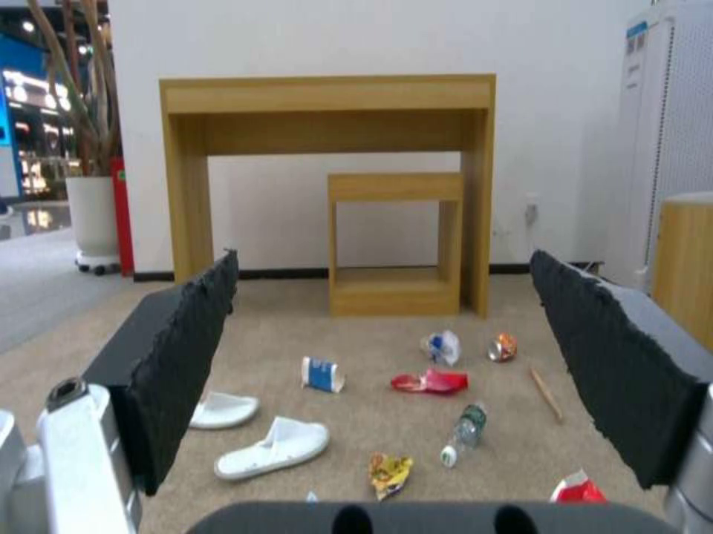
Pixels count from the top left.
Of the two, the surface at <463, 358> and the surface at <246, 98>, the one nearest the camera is the surface at <463, 358>.
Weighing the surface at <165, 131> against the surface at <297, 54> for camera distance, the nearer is the surface at <165, 131>.
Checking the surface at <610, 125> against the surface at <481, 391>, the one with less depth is the surface at <481, 391>.
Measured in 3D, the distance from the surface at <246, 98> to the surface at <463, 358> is 1.13 m.
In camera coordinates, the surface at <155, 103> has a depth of 2.03 m.
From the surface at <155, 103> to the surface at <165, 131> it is 0.75 m.
